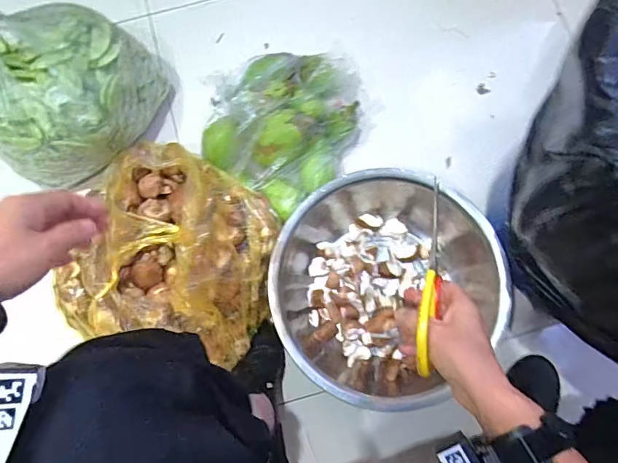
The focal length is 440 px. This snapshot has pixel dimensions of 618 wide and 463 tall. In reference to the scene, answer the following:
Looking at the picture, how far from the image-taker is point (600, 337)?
0.507 meters

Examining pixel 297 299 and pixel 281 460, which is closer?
pixel 281 460

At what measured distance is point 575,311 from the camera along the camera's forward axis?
50.0 cm

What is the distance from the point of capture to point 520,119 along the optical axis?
840 mm

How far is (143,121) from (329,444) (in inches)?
25.47

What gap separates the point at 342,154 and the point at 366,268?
21.4 centimetres

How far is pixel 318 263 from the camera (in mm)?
775

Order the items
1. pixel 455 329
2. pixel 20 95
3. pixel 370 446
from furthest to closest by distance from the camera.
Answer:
pixel 370 446, pixel 20 95, pixel 455 329

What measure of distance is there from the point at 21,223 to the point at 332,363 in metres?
0.545

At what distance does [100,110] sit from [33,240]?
439 mm

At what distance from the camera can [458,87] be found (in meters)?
0.897

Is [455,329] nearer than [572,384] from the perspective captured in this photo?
Yes

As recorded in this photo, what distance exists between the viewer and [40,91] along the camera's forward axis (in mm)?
632

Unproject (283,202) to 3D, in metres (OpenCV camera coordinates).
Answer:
(-0.044, -0.051, 0.761)

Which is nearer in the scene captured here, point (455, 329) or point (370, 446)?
point (455, 329)

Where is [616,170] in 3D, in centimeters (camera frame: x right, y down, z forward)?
(25.0, -4.9, 36.0)

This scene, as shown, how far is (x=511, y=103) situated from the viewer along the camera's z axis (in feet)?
2.798

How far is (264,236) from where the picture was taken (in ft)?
2.322

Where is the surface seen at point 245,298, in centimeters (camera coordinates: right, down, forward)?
(-10.1, 10.5, 69.9)

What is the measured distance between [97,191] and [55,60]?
21.3cm

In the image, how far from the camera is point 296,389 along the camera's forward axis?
0.925m

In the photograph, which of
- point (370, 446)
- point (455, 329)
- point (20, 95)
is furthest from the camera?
point (370, 446)

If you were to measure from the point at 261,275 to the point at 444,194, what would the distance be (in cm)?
32.9
